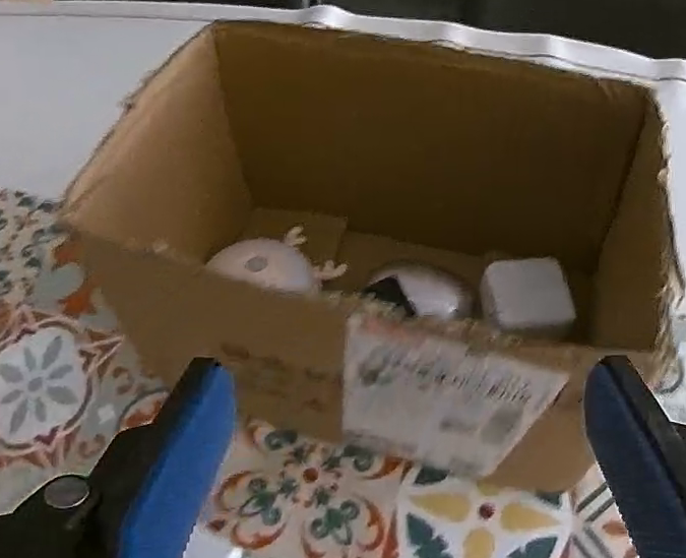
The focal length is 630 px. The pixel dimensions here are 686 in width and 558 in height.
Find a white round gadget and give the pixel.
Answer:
(263, 264)

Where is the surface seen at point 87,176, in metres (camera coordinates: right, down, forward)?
(-0.110, -0.041, 0.250)

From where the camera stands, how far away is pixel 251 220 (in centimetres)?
41.8

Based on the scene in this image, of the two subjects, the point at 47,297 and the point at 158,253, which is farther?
the point at 47,297

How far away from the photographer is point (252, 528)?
0.306 m

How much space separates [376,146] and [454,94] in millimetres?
62

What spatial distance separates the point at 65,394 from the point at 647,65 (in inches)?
21.68

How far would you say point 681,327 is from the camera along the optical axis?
13.82 inches

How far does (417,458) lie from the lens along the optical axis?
1.004 feet

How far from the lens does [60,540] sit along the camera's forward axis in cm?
7.3

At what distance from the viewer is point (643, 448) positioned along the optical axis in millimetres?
85

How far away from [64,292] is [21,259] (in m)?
0.057

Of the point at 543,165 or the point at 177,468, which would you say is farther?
the point at 543,165

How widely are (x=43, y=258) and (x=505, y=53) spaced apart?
0.432 metres

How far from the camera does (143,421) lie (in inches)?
13.67

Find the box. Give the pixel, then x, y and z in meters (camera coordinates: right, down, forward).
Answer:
(238, 318), at (-0.040, 0.015, 0.237)

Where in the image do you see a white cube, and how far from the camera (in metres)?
(527, 293), 0.326 metres

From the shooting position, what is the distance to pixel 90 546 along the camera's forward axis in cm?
7.3

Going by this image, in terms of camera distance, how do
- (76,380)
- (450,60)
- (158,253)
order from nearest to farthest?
(158,253), (450,60), (76,380)

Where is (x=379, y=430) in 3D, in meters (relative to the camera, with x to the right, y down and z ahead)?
(0.016, 0.070, 0.285)
